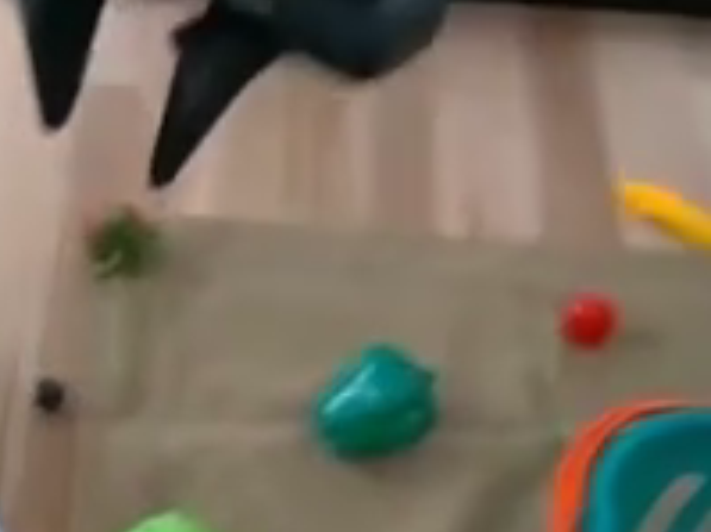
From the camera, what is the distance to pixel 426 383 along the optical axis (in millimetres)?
526

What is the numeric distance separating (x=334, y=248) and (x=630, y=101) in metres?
0.21

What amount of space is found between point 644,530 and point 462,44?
12.58 inches

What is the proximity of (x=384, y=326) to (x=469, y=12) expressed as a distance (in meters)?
0.24

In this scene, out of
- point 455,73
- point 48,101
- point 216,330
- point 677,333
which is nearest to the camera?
point 48,101

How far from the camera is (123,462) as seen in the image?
51.7 centimetres

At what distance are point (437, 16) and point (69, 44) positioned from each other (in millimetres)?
129

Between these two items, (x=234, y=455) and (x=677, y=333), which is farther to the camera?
(x=677, y=333)

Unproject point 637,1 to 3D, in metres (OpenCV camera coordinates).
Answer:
(0.162, -0.153, 0.749)

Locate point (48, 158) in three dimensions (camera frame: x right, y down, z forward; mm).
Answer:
(-165, -58, 613)

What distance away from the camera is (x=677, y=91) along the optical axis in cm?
72.0

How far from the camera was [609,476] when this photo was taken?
45.5cm

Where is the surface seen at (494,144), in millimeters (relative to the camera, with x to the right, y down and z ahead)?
(73, -65, 673)

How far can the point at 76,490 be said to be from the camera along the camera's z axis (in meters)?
0.50

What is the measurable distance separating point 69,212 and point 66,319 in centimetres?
6.7

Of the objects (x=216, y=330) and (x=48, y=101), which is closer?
(x=48, y=101)

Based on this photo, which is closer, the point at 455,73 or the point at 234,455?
the point at 234,455

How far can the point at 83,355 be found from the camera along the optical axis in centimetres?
54.5

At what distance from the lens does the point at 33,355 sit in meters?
0.54

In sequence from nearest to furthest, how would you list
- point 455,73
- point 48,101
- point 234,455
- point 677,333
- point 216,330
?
point 48,101 → point 234,455 → point 216,330 → point 677,333 → point 455,73

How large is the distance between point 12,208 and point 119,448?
0.15 m

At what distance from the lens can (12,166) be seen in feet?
1.99

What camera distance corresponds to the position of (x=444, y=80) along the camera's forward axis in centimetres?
69.6
